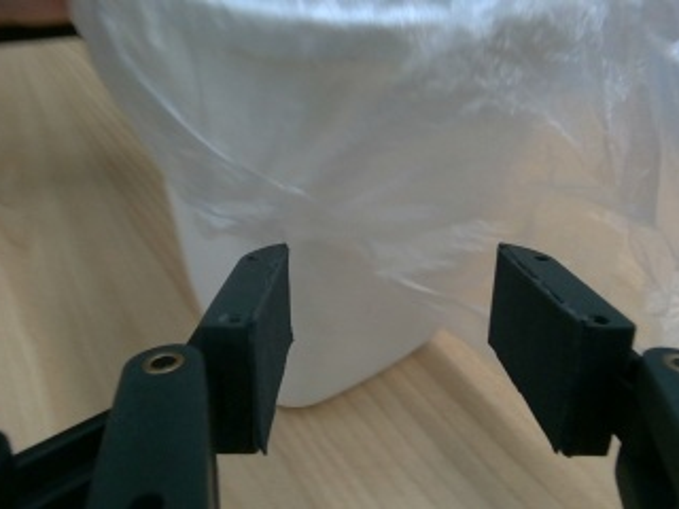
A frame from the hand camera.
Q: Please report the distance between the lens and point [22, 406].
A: roughly 0.183 meters
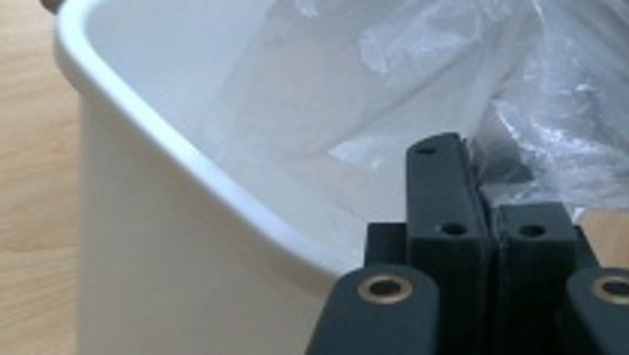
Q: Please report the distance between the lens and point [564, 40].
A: roughly 0.111 meters
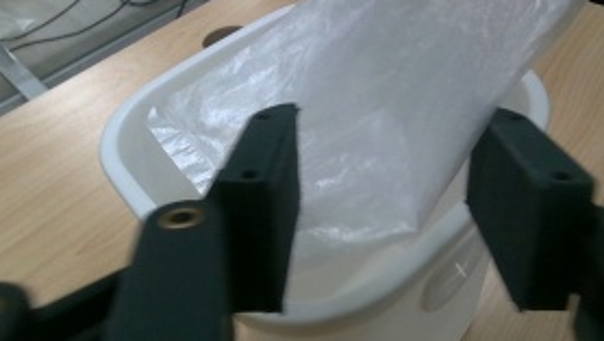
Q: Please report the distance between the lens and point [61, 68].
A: roughly 1.731 meters
